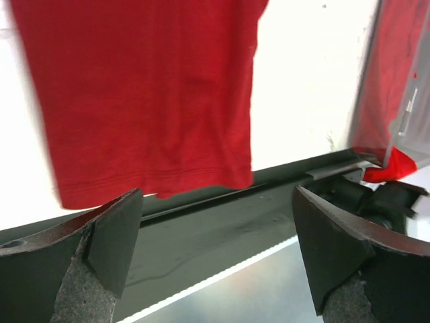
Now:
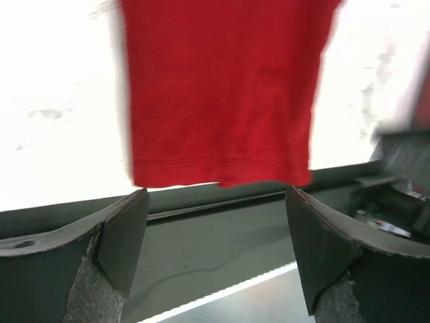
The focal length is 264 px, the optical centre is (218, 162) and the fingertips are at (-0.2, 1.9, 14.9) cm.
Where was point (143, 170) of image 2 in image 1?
[68, 193]
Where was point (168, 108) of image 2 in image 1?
[88, 130]
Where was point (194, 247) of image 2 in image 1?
[140, 258]
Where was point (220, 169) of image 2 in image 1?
[154, 182]
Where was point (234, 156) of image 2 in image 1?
[168, 168]
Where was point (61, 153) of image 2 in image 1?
out of view
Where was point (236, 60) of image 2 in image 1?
[158, 75]
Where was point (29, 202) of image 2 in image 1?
out of view
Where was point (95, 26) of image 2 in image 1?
out of view
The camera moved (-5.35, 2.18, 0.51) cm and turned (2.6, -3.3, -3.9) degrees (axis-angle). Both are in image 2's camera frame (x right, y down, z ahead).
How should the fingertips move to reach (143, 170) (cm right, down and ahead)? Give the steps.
Same point in image 1: (68, 193)
Lens distortion: small
Without the rotation = (68, 193) rotated by (-2.6, 3.3, 3.9) degrees = (85, 195)
Parallax in x = 85 − 143 = -58 px
Pixels from centre = 85 − 218 = -133 px
Depth = (focal length × move right − pixels from centre × move ahead) ÷ parallax = (264 × (-5.35) − (-133) × 0.51) ÷ (-58) = (-1412.4 − (-67.83)) ÷ (-58) = -1344.57 ÷ (-58) = 23.2 cm
Right of the camera = (x − centre x) × depth ÷ focal length = (143 − 218) × 23.2 ÷ 264 = -6.6 cm
Down from the camera = (y − centre y) × depth ÷ focal length = (170 − 162) × 23.2 ÷ 264 = 0.7 cm
From the fingertips = (right, down, depth) − fingertips = (-6.6, 0.7, 23.2) − (-0.2, 1.9, 14.9) = (-6.4, -1.2, 8.3) cm
Between the fingers? no
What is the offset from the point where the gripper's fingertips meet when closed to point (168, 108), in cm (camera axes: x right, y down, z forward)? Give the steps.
Same point in image 1: (88, 130)
Lens distortion: small
Without the rotation = (88, 130) rotated by (-2.6, 3.3, 3.9) degrees = (109, 135)
Parallax in x = 109 − 168 = -59 px
Pixels from centre = 109 − 218 = -109 px
Depth = (focal length × move right − pixels from centre × move ahead) ÷ parallax = (264 × (-5.35) − (-109) × 0.51) ÷ (-59) = (-1412.4 − (-55.59)) ÷ (-59) = -1356.81 ÷ (-59) = 23.0 cm
Right of the camera = (x − centre x) × depth ÷ focal length = (168 − 218) × 23.0 ÷ 264 = -4.4 cm
Down from the camera = (y − centre y) × depth ÷ focal length = (108 − 162) × 23.0 ÷ 264 = -4.7 cm
From the fingertips = (right, down, depth) − fingertips = (-4.4, -4.7, 23.0) − (-0.2, 1.9, 14.9) = (-4.2, -6.6, 8.1) cm
Between the fingers? no
